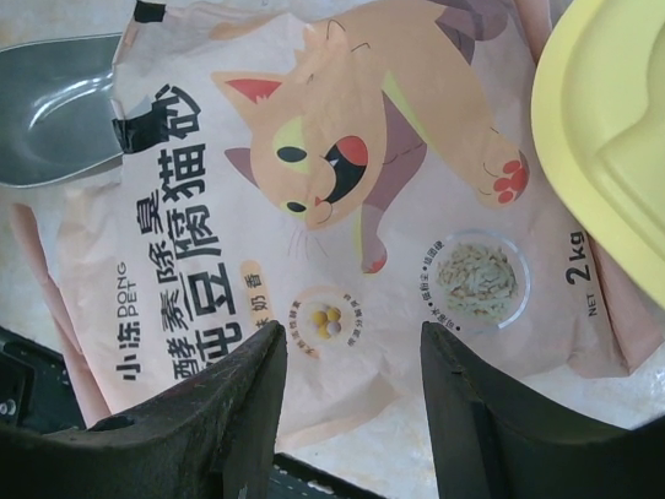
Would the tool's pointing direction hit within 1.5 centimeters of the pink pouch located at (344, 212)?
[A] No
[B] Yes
A
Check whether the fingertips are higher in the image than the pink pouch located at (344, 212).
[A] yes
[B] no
B
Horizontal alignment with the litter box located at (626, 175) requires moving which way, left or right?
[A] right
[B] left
A
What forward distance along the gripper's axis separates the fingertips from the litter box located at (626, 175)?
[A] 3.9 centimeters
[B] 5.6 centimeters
B
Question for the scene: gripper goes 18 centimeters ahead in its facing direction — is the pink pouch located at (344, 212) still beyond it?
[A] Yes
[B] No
B
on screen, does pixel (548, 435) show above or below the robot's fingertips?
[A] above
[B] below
B
